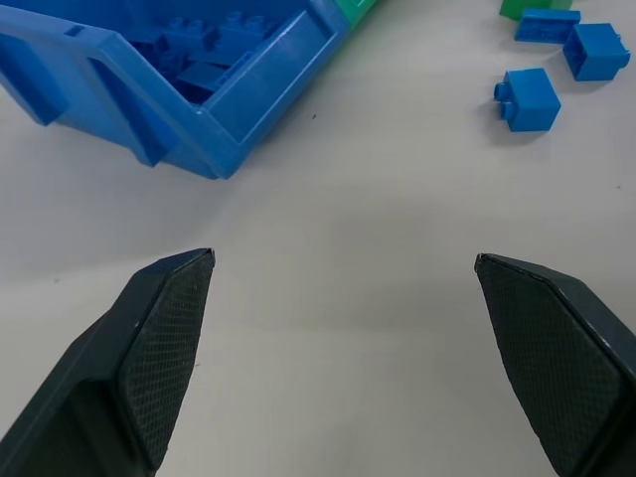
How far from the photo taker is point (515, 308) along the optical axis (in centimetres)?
8.4

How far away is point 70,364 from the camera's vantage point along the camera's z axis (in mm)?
59

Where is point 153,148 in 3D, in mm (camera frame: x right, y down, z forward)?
(-85, -47, 202)

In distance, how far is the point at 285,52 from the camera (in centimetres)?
19.8

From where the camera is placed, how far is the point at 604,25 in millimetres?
225

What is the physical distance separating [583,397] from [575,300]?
1.6 centimetres

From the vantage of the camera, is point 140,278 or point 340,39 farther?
point 340,39

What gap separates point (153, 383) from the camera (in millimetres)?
66

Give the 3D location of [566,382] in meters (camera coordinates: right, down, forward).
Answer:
(0.043, 0.025, 0.068)

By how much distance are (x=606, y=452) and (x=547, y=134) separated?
180mm

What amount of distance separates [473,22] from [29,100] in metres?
0.293

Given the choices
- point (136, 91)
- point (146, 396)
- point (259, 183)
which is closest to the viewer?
point (146, 396)

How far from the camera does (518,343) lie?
83 mm

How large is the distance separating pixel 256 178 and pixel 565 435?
17.5 centimetres

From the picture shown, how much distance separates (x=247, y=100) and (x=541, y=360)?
0.532 ft

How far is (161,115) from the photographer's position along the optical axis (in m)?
0.169

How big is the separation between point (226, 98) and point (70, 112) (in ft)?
0.420

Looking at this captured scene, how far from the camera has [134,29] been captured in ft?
0.858

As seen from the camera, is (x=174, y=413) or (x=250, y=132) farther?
(x=250, y=132)

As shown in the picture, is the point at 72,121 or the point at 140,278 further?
the point at 72,121

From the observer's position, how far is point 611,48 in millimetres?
212

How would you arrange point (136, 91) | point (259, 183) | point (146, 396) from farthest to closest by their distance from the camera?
point (259, 183) → point (136, 91) → point (146, 396)

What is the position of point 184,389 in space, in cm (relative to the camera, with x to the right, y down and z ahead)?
(-2.7, 3.0, 7.9)
